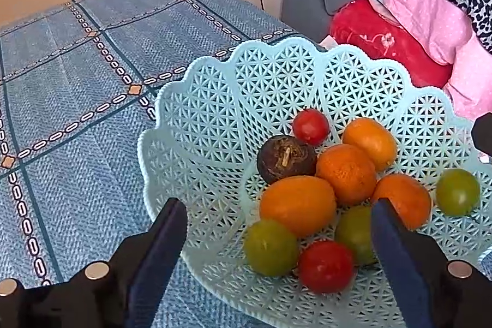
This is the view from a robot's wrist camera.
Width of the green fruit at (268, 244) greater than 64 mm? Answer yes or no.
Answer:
no
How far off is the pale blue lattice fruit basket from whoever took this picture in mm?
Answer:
roughly 232 mm
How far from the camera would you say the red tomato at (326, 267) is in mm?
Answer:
roughly 152 mm
